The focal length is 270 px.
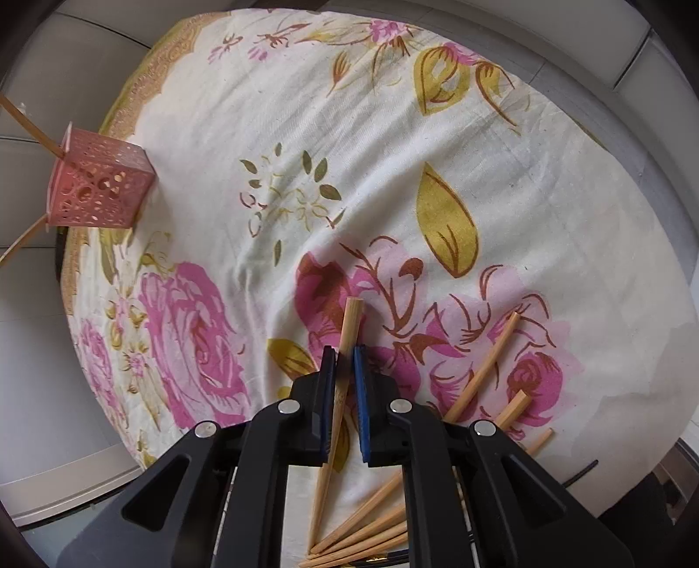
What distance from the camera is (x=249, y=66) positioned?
0.488ft

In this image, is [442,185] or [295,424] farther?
[442,185]

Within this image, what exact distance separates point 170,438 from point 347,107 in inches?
12.85

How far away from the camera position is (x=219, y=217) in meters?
0.159

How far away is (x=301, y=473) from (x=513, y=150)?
22.3cm

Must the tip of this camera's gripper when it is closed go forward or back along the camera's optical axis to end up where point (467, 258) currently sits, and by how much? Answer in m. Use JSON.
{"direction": "back", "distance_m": 0.021}

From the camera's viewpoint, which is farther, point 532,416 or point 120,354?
point 120,354

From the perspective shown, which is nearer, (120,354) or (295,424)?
(295,424)

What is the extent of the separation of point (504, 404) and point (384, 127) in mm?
148

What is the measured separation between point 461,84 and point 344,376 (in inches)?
6.42

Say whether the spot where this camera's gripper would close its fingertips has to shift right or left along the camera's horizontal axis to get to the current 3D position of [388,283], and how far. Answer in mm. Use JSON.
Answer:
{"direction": "right", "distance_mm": 19}

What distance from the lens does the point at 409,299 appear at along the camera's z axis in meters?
0.119

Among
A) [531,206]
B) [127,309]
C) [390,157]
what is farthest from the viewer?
[127,309]

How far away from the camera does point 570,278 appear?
0.089m

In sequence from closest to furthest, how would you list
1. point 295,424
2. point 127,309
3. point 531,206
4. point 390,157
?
1. point 295,424
2. point 531,206
3. point 390,157
4. point 127,309

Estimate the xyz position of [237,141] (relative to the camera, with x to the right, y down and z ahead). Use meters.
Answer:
(-0.073, -0.100, 0.153)

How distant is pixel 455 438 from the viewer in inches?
2.49

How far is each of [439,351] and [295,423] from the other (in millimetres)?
74

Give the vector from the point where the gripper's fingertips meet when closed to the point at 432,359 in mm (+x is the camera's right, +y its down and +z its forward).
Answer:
(39, -4, -13)

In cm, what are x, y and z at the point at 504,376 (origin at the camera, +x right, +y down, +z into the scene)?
(7.4, 4.1, 10.4)

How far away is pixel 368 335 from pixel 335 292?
1.02 inches

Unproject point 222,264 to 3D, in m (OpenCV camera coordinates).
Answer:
(-0.078, -0.015, 0.160)

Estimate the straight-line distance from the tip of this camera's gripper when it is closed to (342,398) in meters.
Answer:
0.021

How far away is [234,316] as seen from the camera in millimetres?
158

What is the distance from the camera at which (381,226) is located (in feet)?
0.397

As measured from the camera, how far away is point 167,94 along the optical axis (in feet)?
0.620

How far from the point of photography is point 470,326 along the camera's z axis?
0.109 metres
